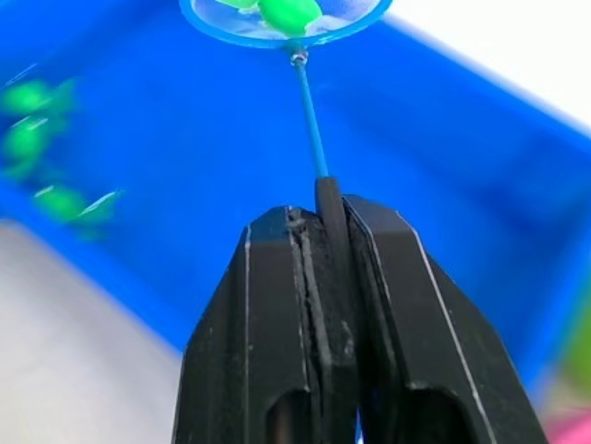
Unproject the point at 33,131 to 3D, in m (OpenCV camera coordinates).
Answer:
(-0.141, -0.048, 0.283)

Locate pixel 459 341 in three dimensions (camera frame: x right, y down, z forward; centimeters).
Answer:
(1.8, 1.3, 6.2)

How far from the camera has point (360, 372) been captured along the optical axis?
66 millimetres

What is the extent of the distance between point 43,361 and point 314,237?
0.224m

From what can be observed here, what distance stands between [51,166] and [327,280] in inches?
10.12

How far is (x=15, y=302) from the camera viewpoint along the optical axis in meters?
0.266

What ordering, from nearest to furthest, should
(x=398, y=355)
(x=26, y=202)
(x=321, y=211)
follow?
(x=398, y=355) < (x=321, y=211) < (x=26, y=202)

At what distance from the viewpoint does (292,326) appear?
6.1cm

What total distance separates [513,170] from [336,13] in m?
0.153

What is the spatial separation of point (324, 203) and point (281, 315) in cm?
2.9

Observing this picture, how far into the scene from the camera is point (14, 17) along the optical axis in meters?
0.273

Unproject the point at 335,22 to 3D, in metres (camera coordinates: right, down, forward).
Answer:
(0.014, -0.069, 0.183)

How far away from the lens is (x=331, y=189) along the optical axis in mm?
90

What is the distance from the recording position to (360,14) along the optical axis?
0.185 metres

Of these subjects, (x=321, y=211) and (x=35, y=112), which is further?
(x=35, y=112)

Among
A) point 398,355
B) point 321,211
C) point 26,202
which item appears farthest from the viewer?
point 26,202

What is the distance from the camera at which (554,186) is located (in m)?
0.276

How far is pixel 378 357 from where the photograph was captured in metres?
0.063

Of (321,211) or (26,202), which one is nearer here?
(321,211)

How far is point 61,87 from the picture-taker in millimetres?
303

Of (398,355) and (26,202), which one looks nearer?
(398,355)
